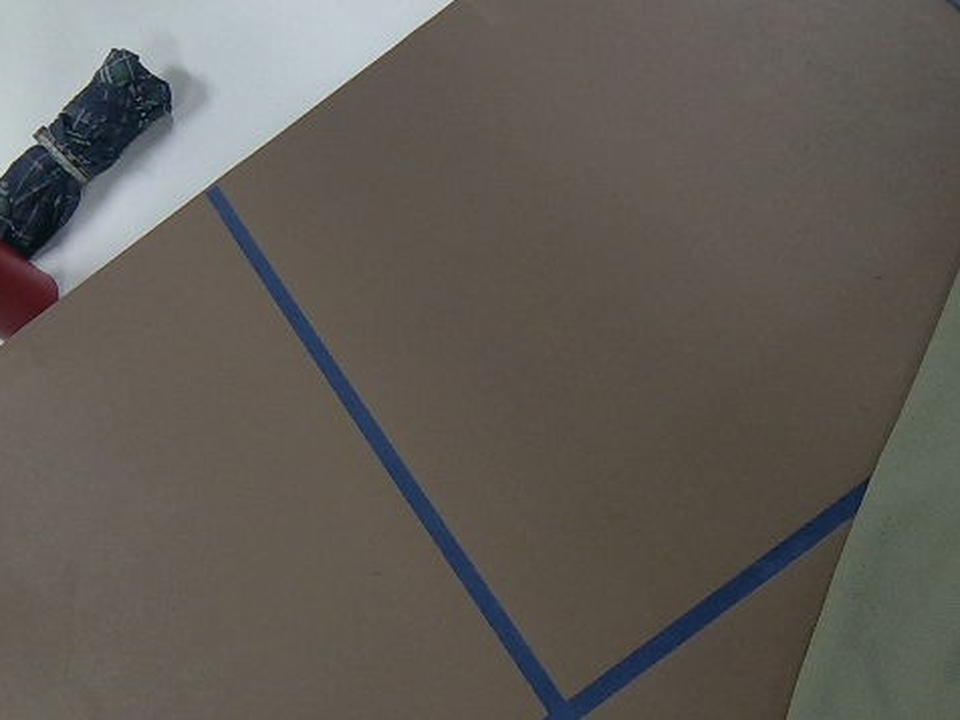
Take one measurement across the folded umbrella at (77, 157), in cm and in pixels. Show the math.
True size ≈ 6.0 cm
Edge pixels: (43, 127), (97, 176)
Size in pixels = √((97 − 43)² + (176 − 127)²) = 73 px
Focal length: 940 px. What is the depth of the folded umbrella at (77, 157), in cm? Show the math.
Distance from the camera = focal length × true size / size in pixels = 940 × 6.0 / 73 = 77.3 cm
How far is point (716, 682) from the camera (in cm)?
43.2
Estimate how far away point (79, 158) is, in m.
0.79
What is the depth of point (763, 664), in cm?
42.9
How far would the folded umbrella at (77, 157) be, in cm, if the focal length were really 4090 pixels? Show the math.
Distance from the camera = focal length × true size / size in pixels = 4090 × 6.0 / 73 = 336.2 cm
